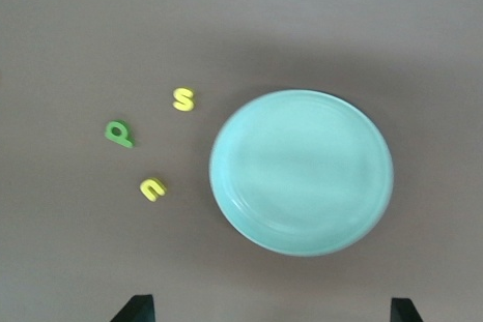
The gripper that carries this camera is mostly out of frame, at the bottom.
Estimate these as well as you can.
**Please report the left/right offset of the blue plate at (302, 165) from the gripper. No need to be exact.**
Right 12 millimeters

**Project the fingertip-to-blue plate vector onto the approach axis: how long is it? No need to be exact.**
295 millimeters

